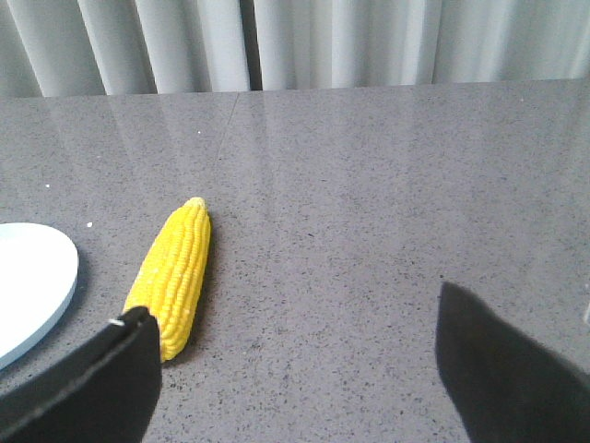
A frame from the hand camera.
What is the remaining forward travel for the fingers to reach the corn seen at (x=169, y=281), in inches?
8.0 in
From the tips of the fingers, how far is it to the plate seen at (x=38, y=254), in inches?
15.7 in
How far laterally do the gripper fingers have to travel to be aligned with the corn seen at (x=169, y=281), in inches?
left by 3.8 in
